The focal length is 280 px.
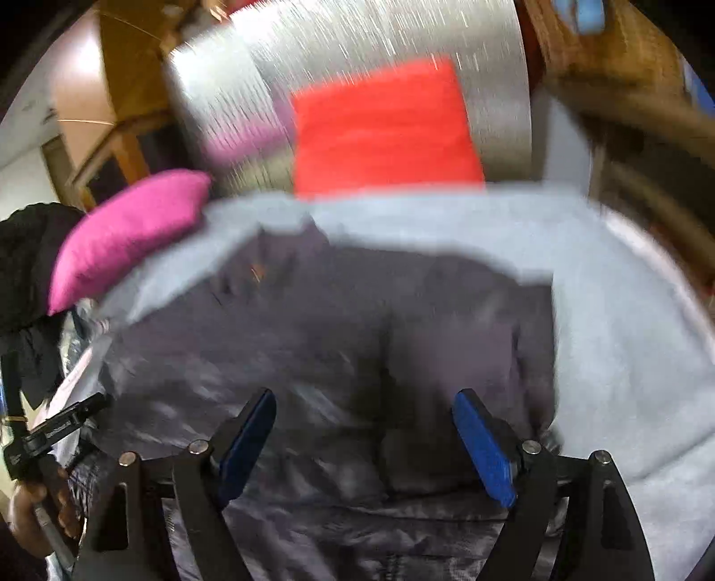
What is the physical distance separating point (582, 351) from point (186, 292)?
0.451 m

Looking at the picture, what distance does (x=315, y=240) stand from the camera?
0.329 meters

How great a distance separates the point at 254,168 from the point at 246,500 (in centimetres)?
88.0

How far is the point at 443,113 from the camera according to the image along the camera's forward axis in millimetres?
478

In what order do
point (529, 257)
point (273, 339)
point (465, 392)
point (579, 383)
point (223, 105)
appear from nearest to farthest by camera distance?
point (465, 392)
point (579, 383)
point (273, 339)
point (529, 257)
point (223, 105)

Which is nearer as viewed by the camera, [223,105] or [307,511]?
[307,511]

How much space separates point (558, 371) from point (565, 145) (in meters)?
0.803

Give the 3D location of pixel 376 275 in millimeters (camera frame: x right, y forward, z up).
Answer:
(13, 255, 35)

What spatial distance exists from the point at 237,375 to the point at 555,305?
274mm

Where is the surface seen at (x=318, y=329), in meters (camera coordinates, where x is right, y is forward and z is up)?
(-0.034, 0.212, -0.013)

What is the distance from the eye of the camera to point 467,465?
0.367ft

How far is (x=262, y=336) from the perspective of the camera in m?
0.223

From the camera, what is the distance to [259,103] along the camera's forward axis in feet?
1.872

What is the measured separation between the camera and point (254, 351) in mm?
209

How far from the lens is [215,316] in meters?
0.267

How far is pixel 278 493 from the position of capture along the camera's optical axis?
0.115 m

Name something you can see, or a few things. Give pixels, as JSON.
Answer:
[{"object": "blanket", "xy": [626, 313]}]

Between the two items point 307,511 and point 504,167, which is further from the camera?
point 504,167
